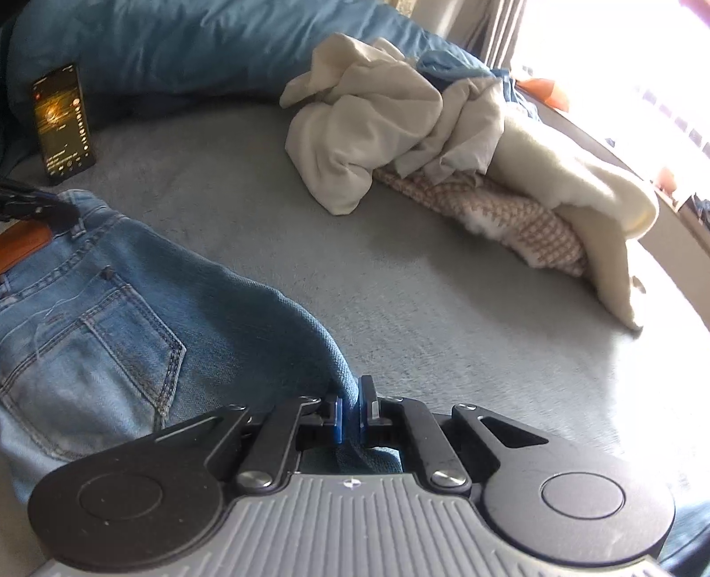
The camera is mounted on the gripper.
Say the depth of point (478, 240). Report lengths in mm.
That's 354 mm.
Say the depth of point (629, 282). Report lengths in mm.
That's 331 mm.
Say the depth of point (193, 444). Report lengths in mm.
That's 66 mm.
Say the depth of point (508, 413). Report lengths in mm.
That's 212 mm.
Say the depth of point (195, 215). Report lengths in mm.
That's 269 mm.
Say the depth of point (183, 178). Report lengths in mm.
That's 297 mm.
